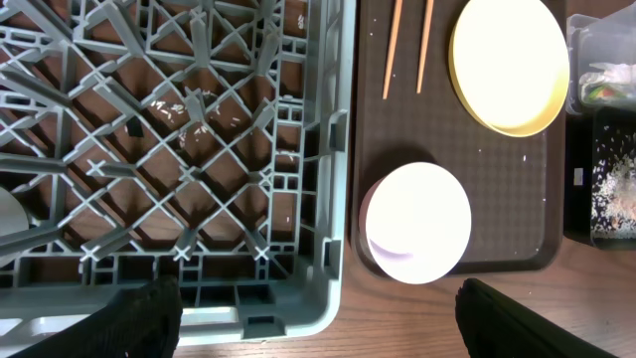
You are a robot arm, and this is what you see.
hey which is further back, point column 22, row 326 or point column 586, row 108 point column 586, row 108
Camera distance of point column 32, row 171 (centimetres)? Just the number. 23.6
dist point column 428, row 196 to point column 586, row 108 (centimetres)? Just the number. 29.4
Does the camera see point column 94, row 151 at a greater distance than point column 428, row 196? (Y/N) N
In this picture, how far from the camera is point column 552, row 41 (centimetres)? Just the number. 41.6
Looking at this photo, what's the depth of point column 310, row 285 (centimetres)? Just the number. 27.5
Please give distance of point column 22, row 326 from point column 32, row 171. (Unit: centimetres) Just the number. 10.7
